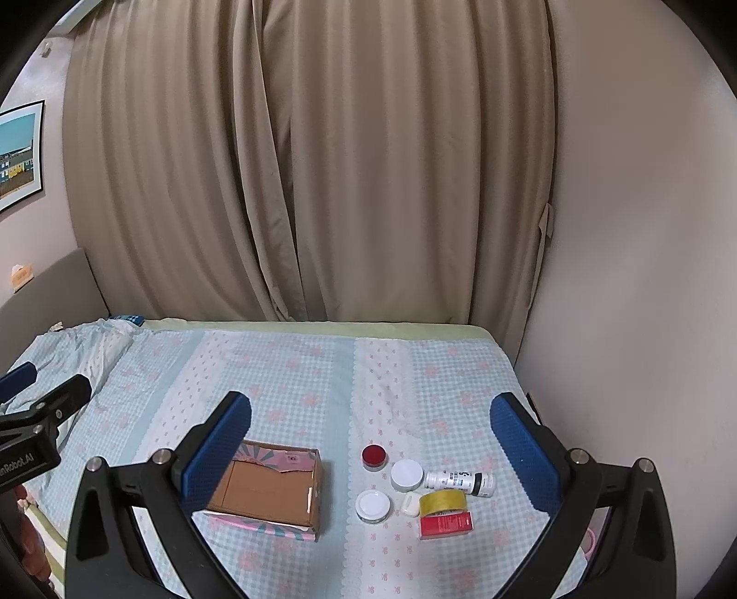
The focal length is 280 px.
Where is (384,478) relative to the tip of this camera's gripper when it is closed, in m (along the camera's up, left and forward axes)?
(-0.328, -0.032, 0.407)

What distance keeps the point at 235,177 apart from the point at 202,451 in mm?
959

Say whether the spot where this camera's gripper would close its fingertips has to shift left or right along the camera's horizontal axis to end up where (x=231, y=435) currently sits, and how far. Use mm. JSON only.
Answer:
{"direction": "left", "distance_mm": 51}

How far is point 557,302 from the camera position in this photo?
77.9 cm

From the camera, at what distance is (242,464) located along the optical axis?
0.538m

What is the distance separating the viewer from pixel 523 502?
1.442ft

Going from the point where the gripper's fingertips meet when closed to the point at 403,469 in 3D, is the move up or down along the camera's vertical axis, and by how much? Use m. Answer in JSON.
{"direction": "down", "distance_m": 0.293}

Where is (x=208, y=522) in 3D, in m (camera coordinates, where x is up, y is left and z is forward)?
(-0.452, 0.344, 0.400)

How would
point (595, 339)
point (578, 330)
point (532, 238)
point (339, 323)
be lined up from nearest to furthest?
point (595, 339) → point (578, 330) → point (532, 238) → point (339, 323)

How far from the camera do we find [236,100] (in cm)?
60.6

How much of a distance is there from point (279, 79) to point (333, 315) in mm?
892

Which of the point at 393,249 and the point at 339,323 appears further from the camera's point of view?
the point at 339,323

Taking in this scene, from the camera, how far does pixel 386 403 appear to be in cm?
71.2

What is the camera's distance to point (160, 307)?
1076 mm

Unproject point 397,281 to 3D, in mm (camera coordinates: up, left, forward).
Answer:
(102, -97, 964)

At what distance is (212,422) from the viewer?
8.0 cm

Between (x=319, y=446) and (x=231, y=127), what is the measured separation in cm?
98.5

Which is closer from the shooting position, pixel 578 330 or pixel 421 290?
pixel 578 330

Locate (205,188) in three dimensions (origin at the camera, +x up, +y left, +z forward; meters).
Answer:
(0.420, 0.564, 0.783)

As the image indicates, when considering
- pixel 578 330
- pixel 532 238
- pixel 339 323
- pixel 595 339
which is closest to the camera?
pixel 595 339

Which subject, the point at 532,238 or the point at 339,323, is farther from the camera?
the point at 339,323

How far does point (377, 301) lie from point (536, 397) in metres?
0.689

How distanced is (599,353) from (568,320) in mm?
178

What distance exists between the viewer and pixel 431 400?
716 mm

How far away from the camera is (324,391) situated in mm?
749

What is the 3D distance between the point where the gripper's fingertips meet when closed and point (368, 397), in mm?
635

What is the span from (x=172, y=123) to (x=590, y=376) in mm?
1547
